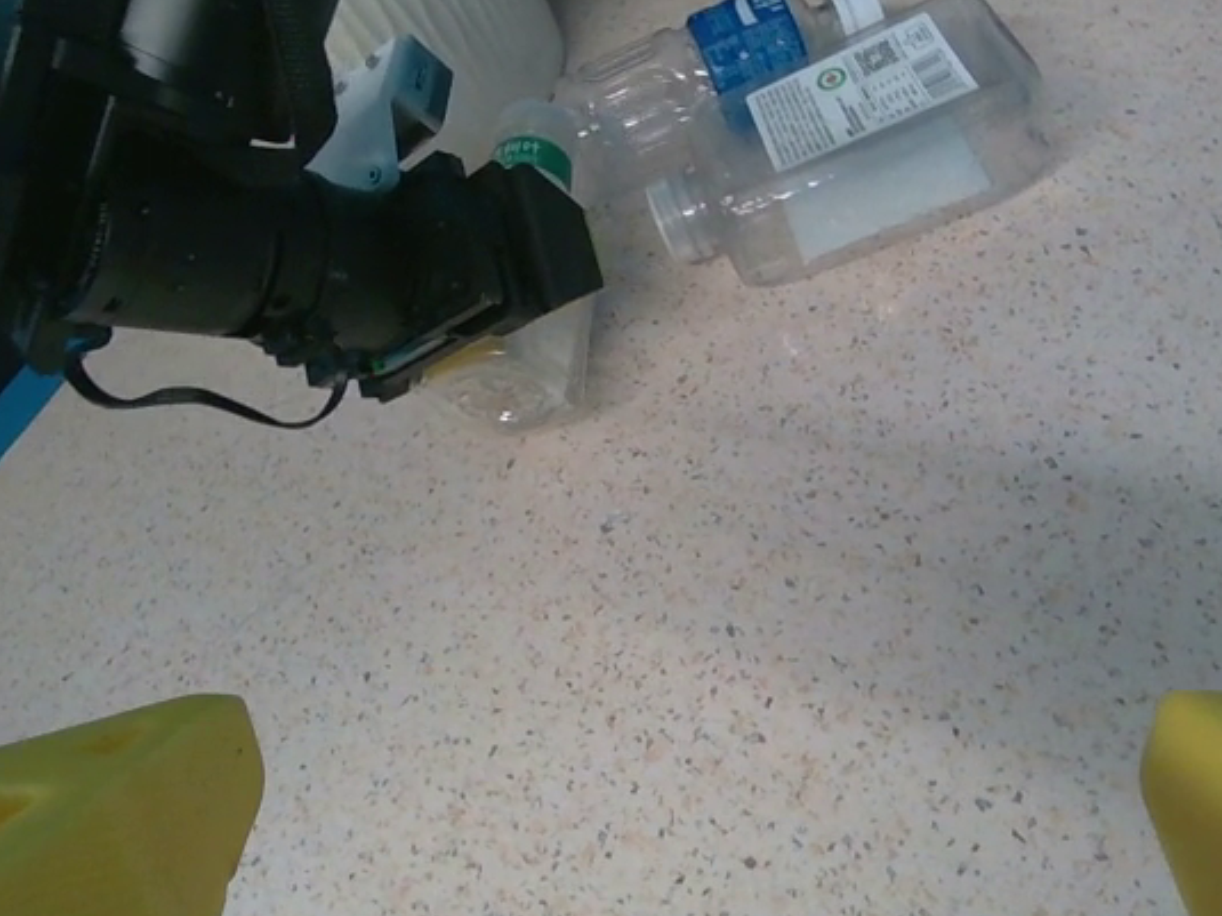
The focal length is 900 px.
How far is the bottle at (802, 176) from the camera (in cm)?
35.4
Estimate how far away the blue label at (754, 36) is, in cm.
41.3
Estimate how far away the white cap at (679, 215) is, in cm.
39.8
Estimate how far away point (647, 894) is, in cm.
27.2
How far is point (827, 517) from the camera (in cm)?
32.2
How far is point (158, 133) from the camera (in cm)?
22.0
